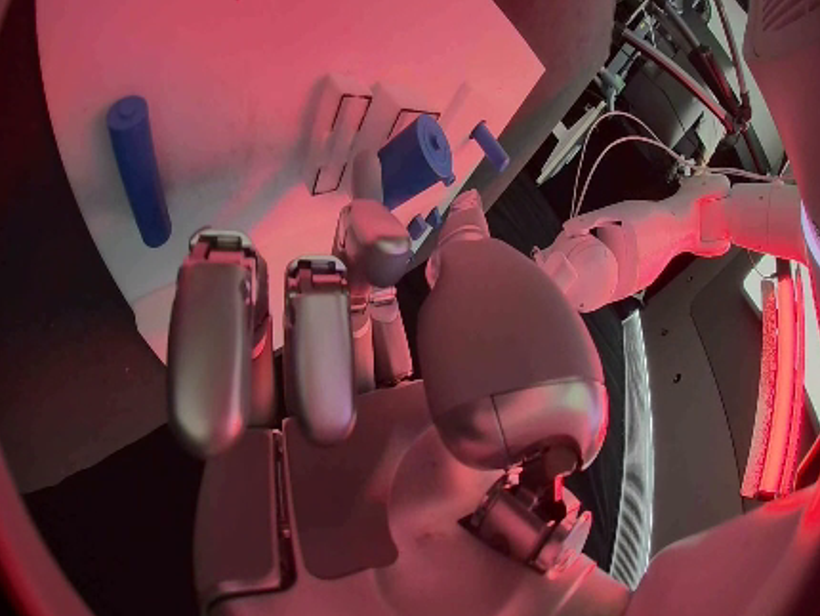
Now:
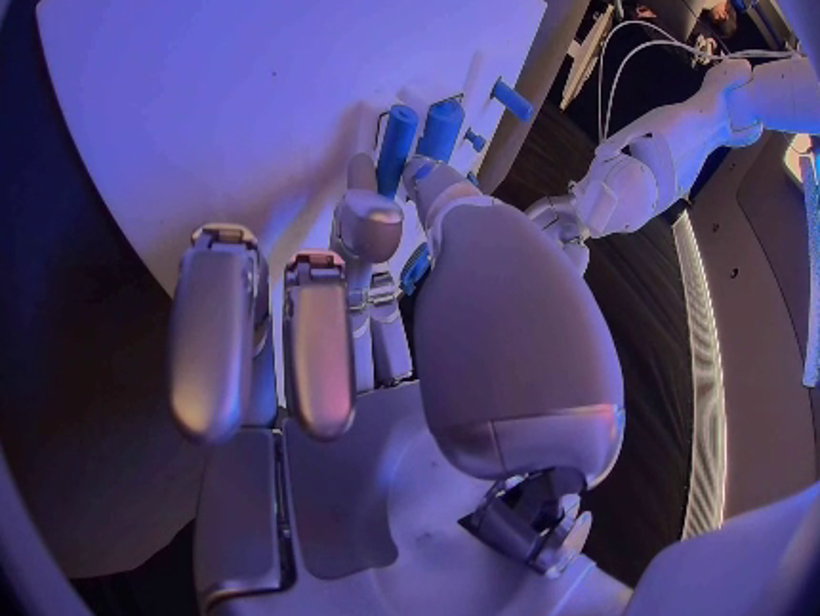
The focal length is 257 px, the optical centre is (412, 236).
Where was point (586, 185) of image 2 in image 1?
[548, 255]
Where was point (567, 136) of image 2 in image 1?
[537, 211]
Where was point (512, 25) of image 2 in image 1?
[506, 73]
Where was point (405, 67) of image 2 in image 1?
[386, 62]
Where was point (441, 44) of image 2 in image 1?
[429, 56]
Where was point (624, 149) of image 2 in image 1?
[592, 230]
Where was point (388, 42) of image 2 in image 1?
[373, 26]
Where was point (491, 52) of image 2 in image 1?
[479, 90]
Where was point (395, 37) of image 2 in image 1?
[382, 24]
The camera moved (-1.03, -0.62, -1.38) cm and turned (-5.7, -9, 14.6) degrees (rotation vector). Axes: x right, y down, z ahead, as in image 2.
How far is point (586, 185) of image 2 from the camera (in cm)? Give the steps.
In image 1: (548, 255)
Lens distortion: too large to triangulate
Depth ≈ 30.7 cm
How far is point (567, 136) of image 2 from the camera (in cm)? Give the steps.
In image 1: (537, 211)
Lens distortion: too large to triangulate
Depth ≈ 202.1 cm
